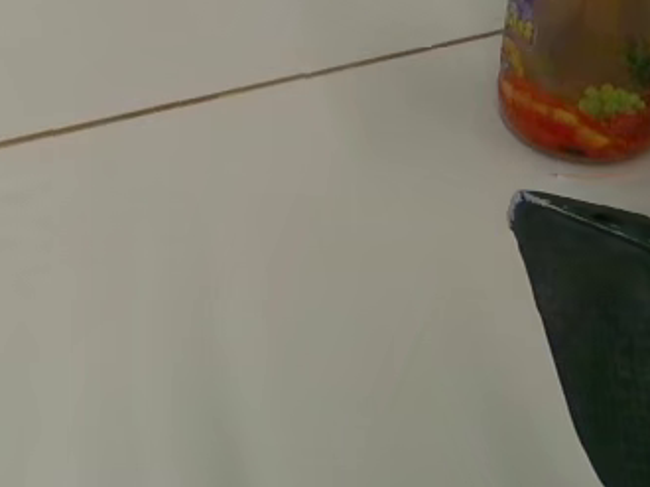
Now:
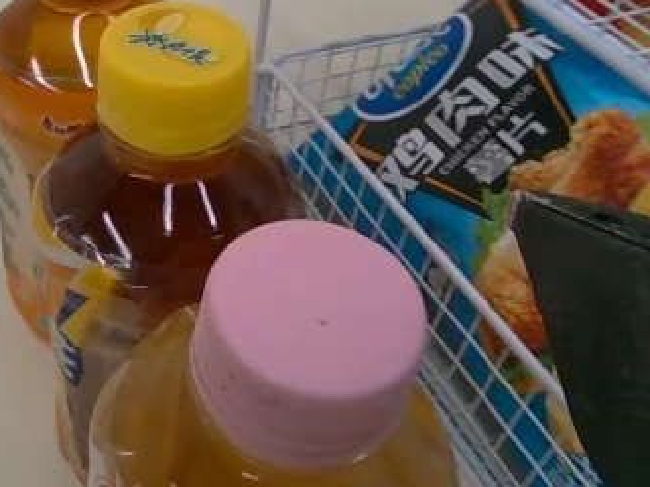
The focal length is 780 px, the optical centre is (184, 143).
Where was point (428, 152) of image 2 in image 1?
out of view
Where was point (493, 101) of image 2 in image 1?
out of view
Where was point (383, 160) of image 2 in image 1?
out of view
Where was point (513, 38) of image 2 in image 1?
out of view
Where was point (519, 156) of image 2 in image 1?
out of view
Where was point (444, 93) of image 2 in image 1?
out of view
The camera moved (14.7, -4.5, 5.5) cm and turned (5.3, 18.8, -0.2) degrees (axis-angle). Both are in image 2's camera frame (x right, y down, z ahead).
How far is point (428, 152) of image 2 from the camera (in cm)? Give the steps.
Same point in image 1: out of view, so can't triangulate
Estimated depth ≈ 25.6 cm
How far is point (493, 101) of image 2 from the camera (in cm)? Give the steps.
Same point in image 1: out of view, so can't triangulate
Estimated depth ≈ 24.6 cm
